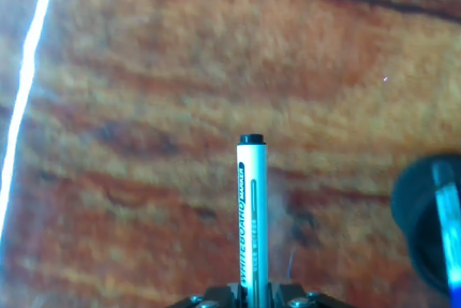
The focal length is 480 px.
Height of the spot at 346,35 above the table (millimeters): 0
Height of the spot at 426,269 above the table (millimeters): 94
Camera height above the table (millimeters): 410
